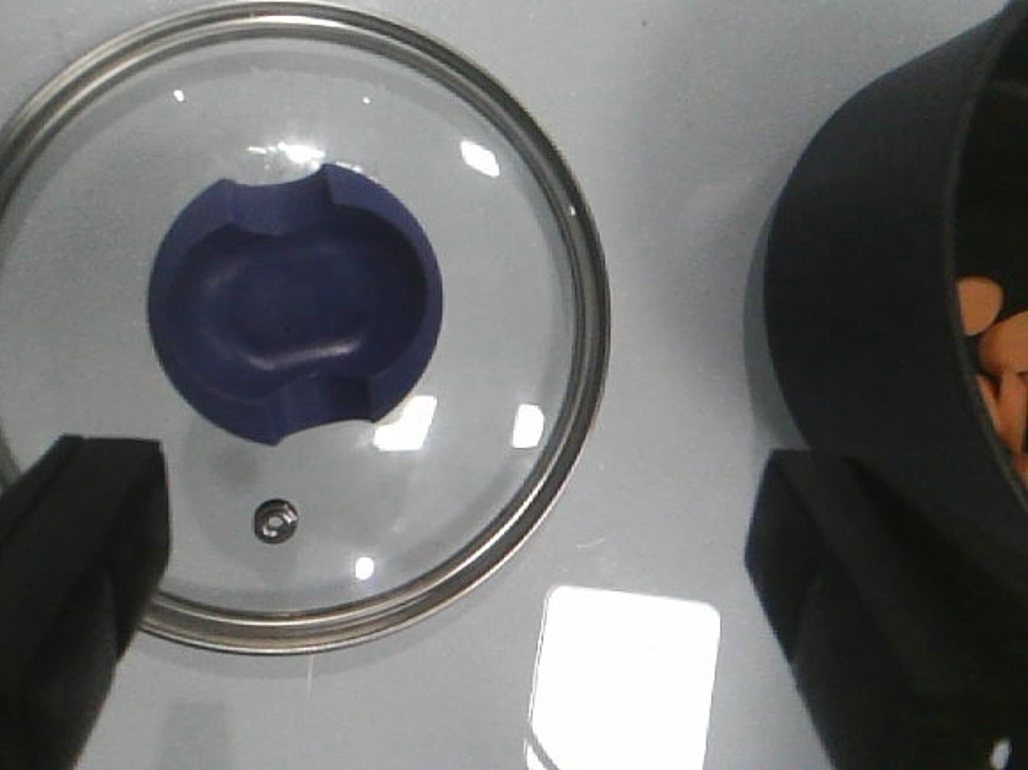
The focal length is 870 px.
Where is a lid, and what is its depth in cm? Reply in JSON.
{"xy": [275, 243], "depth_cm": 19.1}
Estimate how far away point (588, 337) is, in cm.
24.9
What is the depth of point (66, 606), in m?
0.07
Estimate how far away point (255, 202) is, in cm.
18.7
